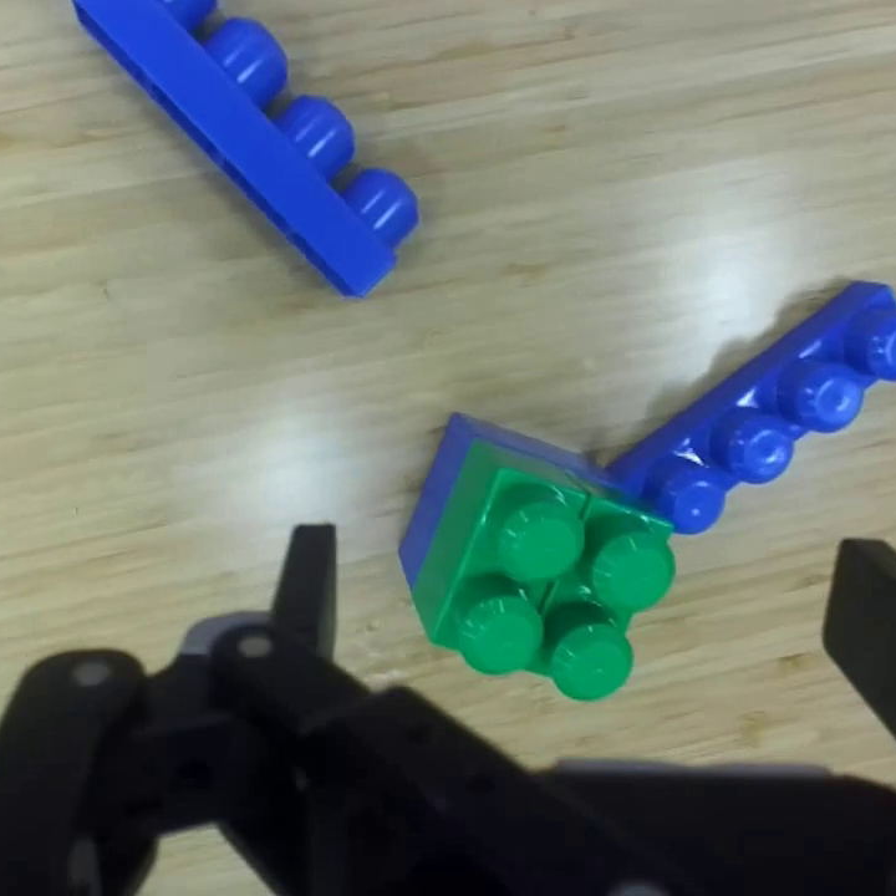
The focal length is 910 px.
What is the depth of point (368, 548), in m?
0.371
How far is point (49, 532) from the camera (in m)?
0.349
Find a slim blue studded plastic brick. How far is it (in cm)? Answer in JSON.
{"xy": [212, 79], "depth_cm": 27.8}
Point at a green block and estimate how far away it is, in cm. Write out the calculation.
Location: (550, 561)
Endpoints: (501, 674), (584, 482)
Apparent size = √((584 − 501)² + (674 − 482)²) = 209 px
Real size ≈ 6.7 cm
Depth = focal length × real size ÷ apparent size = 910 × 6.7 ÷ 209 = 29.2 cm
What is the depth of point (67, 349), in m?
0.331
